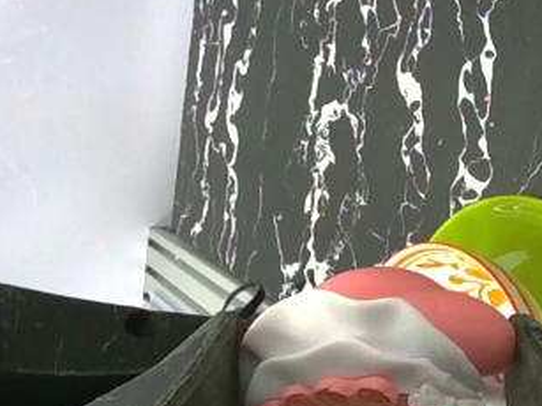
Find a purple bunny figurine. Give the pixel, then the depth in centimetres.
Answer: I can't find the purple bunny figurine in this picture.
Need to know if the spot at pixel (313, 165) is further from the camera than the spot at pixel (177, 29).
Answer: no
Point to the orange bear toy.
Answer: I don't see an orange bear toy.
